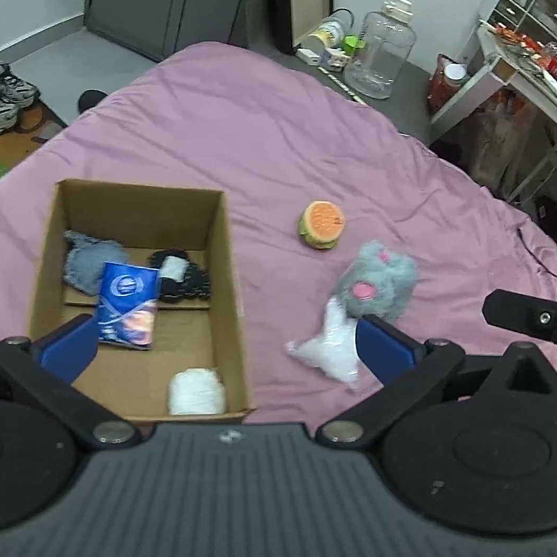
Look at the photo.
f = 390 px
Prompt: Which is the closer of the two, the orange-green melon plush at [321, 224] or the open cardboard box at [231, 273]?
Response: the open cardboard box

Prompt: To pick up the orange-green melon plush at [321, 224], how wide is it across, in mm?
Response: 53 millimeters

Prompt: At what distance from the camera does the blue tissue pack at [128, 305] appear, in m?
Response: 0.33 meters

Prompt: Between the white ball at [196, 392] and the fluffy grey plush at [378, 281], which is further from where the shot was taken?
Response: the fluffy grey plush

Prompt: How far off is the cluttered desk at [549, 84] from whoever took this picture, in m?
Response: 0.50 meters

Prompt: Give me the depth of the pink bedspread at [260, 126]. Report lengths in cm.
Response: 56 centimeters

